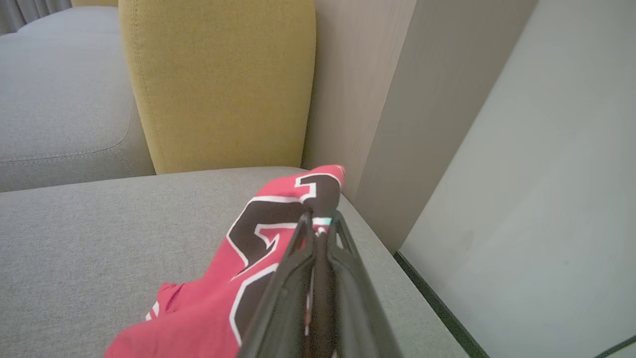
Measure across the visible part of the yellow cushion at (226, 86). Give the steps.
Physical size ~ 28.6 cm
Opposite edges: (132, 86), (311, 86)
Apparent size = 311 - 132 = 179 px
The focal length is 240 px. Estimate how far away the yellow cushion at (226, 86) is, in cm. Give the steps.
Depth = focal length * physical size / apparent size = 240 * 28.6 / 179 = 38.3 cm
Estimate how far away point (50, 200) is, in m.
0.277
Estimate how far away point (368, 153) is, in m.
0.372
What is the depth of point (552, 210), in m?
0.318
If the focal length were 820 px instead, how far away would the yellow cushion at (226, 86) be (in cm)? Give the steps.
Depth = focal length * physical size / apparent size = 820 * 28.6 / 179 = 131.0 cm
